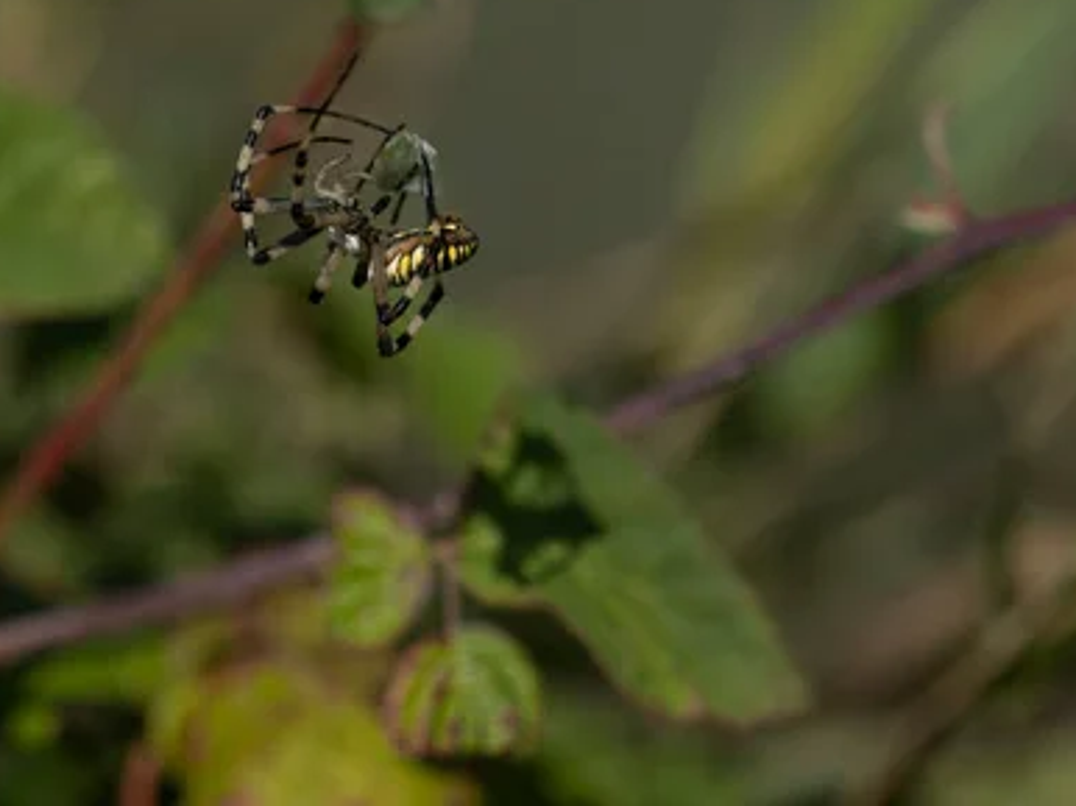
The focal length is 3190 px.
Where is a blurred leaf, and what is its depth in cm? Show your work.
Pixel: (623, 570)
Opposite edges: (489, 444), (776, 715)
Apparent span = √((776 − 489)² + (715 − 444)²) = 395 px
True span ≈ 5.2 cm
Depth = focal length × true span / apparent span = 3190 × 5.2 / 395 = 42.0 cm
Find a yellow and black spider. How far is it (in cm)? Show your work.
Pixel: (358, 218)
Opposite edges: (249, 126), (444, 291)
Apparent span = √((444 − 249)² + (291 − 126)²) = 255 px
True span ≈ 3.6 cm
Depth = focal length × true span / apparent span = 3190 × 3.6 / 255 = 45.0 cm
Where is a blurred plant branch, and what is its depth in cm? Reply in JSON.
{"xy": [143, 327], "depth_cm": 46.2}
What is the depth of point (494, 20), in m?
0.638
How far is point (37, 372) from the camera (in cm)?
54.7
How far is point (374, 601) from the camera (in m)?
0.411
